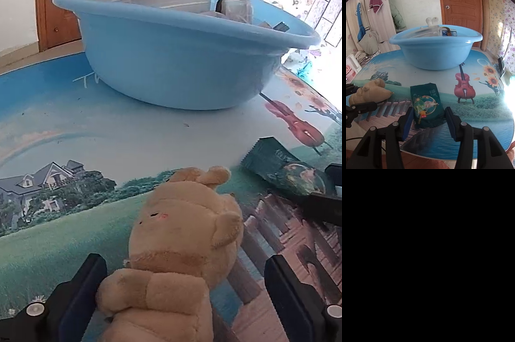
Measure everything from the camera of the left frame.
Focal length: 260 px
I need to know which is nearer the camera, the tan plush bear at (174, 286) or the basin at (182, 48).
tan plush bear
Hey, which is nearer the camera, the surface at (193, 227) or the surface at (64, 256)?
surface at (193, 227)
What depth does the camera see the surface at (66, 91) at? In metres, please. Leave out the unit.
0.224
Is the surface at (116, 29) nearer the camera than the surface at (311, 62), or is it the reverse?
surface at (116, 29)
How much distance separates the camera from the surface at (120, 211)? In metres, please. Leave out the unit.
0.148
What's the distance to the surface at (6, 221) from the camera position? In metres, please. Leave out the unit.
0.131
